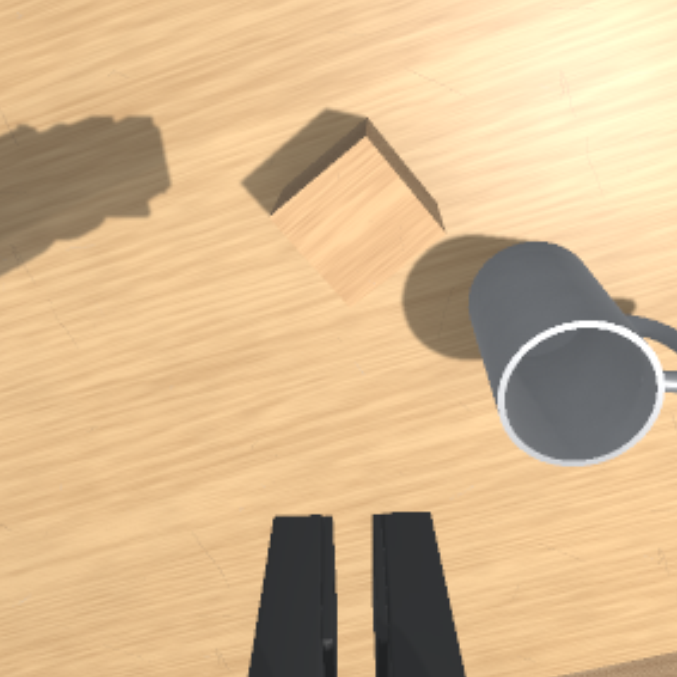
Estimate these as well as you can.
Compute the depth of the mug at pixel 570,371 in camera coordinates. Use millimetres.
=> 397
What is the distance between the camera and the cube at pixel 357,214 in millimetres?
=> 341
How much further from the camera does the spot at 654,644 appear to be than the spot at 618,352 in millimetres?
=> 152
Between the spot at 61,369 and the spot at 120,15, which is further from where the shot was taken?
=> spot at 61,369
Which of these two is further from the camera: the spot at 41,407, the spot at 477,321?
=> spot at 41,407
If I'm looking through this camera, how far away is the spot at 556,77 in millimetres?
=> 366
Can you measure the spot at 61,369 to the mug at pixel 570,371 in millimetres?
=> 290
